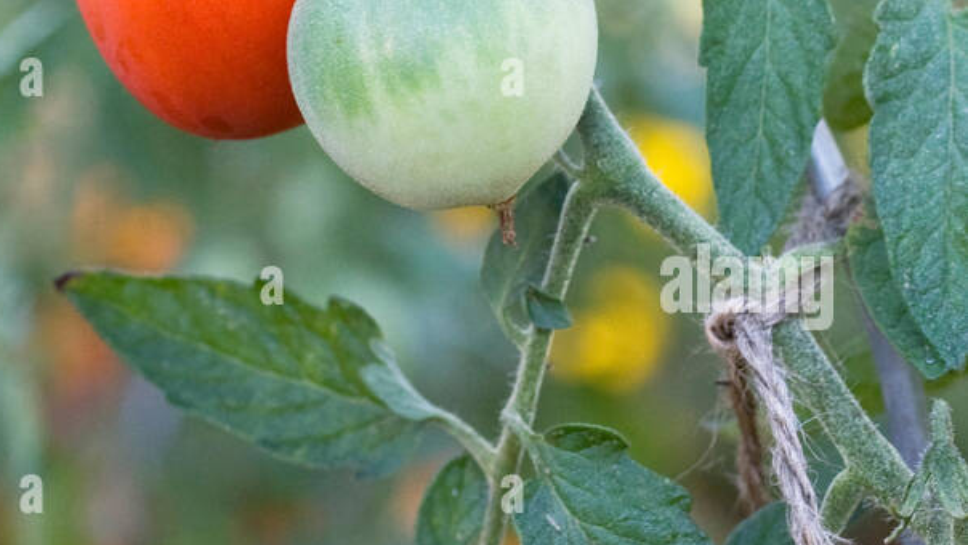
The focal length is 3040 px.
- Distance to the green leaf located at (x=260, y=366) exceeds distance to the unripe green tomato located at (x=446, y=58) by how much? A rough figure will do.
- 9 centimeters
- How far back from the lens is the frayed twine located at (x=784, y=425)? A rough figure will do.
- 50 centimeters
- In this picture, how far from the camera is point (x=330, y=343)? A rough figure will do.
- 58 centimeters
- Give me the range from the camera to point (x=595, y=484). A rough figure will do.
- 52 centimeters
